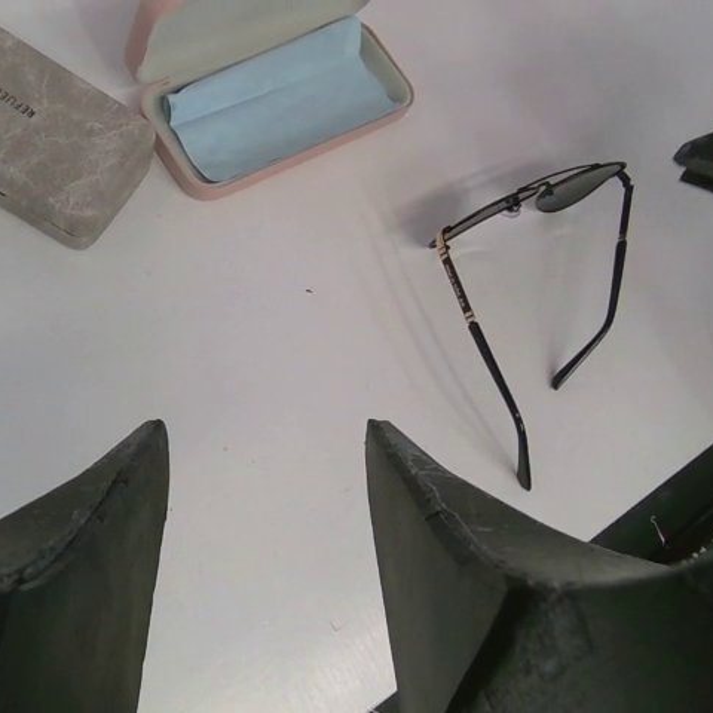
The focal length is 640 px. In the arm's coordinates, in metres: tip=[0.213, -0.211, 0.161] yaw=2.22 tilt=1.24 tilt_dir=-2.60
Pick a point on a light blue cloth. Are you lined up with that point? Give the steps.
Light blue cloth: at (281, 103)
Where the gripper would land, going straight down: (168, 509)
Error right in the image ≈ 0.051 m
Error up in the image ≈ 0.230 m
Image right, in the arm's axes = (cos(yaw), sin(yaw)) = (cos(2.22), sin(2.22)) = (-0.605, 0.797)
Image up, in the arm's axes = (-sin(yaw), cos(yaw)) = (-0.797, -0.605)
Move = error right × image right + error up × image up = 0.051 × (-0.605, 0.797) + 0.230 × (-0.797, -0.605) = (-0.214, -0.099) m
New position = tip + move = (0.213, -0.211) + (-0.214, -0.099) = (-0.001, -0.310) m
Distance to move = √((-0.214)² + (-0.099)²) = 0.236 m
Lined up (within 0.02 m)? 0.236 ≥ 0.02, so no
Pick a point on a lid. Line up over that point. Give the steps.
Lid: at (193, 36)
Where the gripper would land, going straight down: (168, 509)
Error right in the image ≈ -0.007 m (measured in the arm's xy plane; from this camera angle, the point appears right of the landing spot)
Error up in the image ≈ 0.215 m
Image right, in the arm's axes = (cos(yaw), sin(yaw)) = (cos(2.22), sin(2.22)) = (-0.605, 0.797)
Image up, in the arm's axes = (-sin(yaw), cos(yaw)) = (-0.797, -0.605)
Move = error right × image right + error up × image up = -0.007 × (-0.605, 0.797) + 0.215 × (-0.797, -0.605) = (-0.167, -0.136) m
New position = tip + move = (0.213, -0.211) + (-0.167, -0.136) = (0.046, -0.347) m
Distance to move = √((-0.167)² + (-0.136)²) = 0.215 m
Already lined up (within 0.02 m)? 0.215 ≥ 0.02, so no
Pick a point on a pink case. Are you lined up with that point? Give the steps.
Pink case: at (277, 28)
Where the gripper would land, going straight down: (168, 509)
Error right in the image ≈ 0.039 m
Error up in the image ≈ 0.249 m
Image right, in the arm's axes = (cos(yaw), sin(yaw)) = (cos(2.22), sin(2.22)) = (-0.605, 0.797)
Image up, in the arm's axes = (-sin(yaw), cos(yaw)) = (-0.797, -0.605)
Move = error right × image right + error up × image up = 0.039 × (-0.605, 0.797) + 0.249 × (-0.797, -0.605) = (-0.222, -0.120) m
New position = tip + move = (0.213, -0.211) + (-0.222, -0.120) = (-0.009, -0.331) m
Distance to move = √((-0.222)² + (-0.120)²) = 0.252 m
Lined up (within 0.02 m)? 0.252 ≥ 0.02, so no
